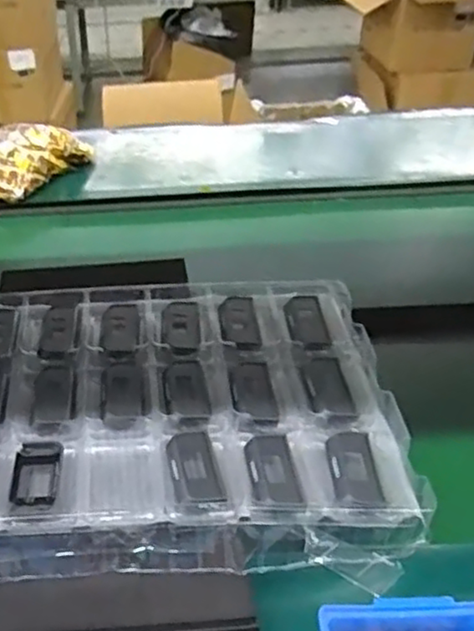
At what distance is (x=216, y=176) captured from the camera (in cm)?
112.4

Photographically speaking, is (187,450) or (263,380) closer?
(187,450)

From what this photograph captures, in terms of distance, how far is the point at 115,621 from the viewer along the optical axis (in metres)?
0.423

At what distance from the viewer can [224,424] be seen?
54.4cm

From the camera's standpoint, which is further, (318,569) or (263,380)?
(263,380)

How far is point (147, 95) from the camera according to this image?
1.904m

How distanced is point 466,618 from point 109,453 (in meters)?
0.280

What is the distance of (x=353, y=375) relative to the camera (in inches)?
24.34

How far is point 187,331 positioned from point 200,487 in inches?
8.02

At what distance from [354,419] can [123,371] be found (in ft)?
0.659

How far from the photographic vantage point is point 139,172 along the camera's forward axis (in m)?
1.130

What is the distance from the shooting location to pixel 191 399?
56.9cm

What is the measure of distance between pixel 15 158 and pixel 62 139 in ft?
0.308

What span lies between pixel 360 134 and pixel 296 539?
0.969m

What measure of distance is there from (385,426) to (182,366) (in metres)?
0.180

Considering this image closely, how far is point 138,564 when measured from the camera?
44.8cm

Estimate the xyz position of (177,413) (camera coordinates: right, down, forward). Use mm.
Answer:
(-49, 82, 542)

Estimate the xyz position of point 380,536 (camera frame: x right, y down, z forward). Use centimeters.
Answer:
(10.9, 17.0, 50.5)

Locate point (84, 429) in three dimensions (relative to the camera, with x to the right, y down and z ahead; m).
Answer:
(-0.125, 0.094, 0.529)

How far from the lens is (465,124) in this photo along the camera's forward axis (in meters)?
1.401
